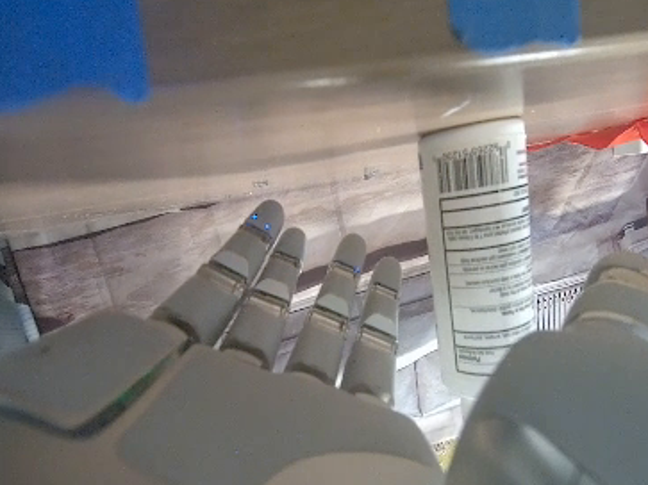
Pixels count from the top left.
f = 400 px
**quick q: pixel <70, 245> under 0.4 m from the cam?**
no

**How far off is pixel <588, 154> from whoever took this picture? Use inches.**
35.9 in

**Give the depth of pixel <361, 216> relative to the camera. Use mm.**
818 mm

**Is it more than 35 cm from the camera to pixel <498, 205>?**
no

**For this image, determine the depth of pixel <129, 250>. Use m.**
0.764 m

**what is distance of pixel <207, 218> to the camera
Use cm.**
77.0 cm

